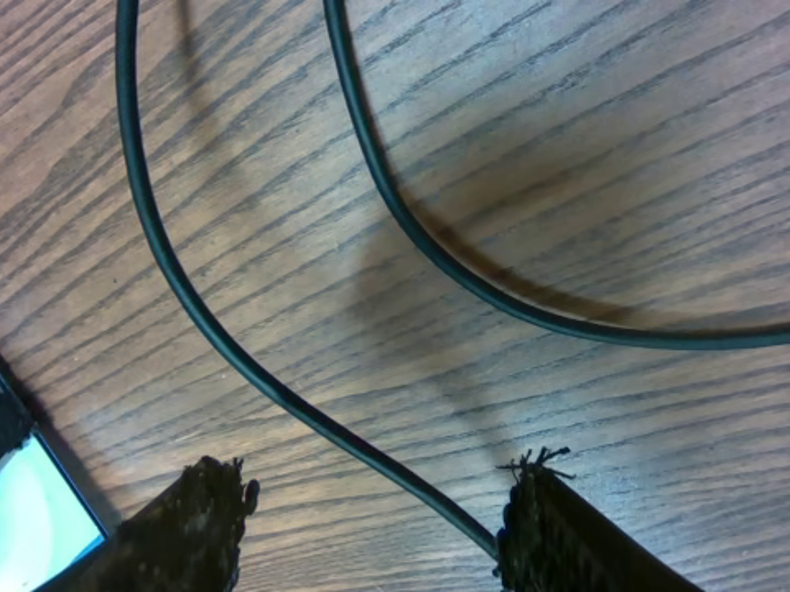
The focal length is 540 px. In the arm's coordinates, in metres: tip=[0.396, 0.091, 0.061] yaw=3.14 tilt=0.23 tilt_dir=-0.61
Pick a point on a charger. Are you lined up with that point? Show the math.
Charger: pixel (129, 99)
Going straight down, the gripper lands at: (426, 342)
Error right in the image: about -0.078 m
Error up in the image: about 0.070 m
Image right, in the arm's axes = (cos(yaw), sin(yaw)) = (cos(3.14), sin(3.14)) = (-1.000, 0.002)
Image up, in the arm's axes = (-sin(yaw), cos(yaw)) = (-0.002, -1.000)
Move = error right * image right + error up * image up = -0.078 * (-1.000, 0.002) + 0.070 * (-0.002, -1.000) = (0.078, -0.070) m
Target = tip + move = (0.396, 0.091) + (0.078, -0.070) = (0.474, 0.021) m
Distance to move = sqrt(0.078^2 + (-0.070)^2) = 0.105 m
Lined up (within 0.02 m)? 0.105 >= 0.02, so no
